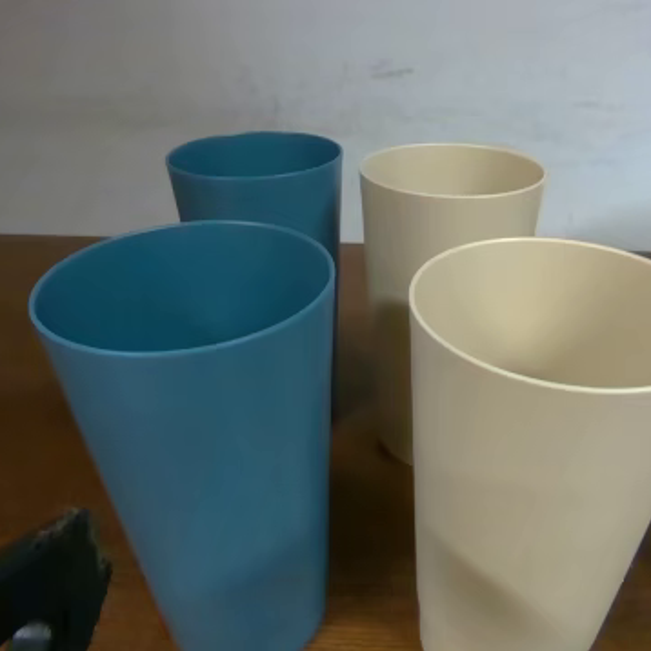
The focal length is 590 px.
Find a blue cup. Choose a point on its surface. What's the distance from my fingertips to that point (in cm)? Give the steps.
Where the fingertips would meet: pixel (386, 537), depth ~ 9.5 cm
Blue cup: pixel (291, 175), depth ~ 27.4 cm
Ahead = object depth - fingertip depth = 27.4 - 9.5 = 17.9 cm
Right of the fingertips ~ -4.6 cm
Down from the fingertips ~ -10.5 cm
Straight-line distance = sqrt(ahead**2 + right**2 + down**2) = sqrt(17.9**2 + (-4.6)**2 + (-10.5)**2) = 21.3 cm
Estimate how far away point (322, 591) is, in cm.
25.4
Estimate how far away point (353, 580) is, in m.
0.28
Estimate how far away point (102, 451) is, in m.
0.17
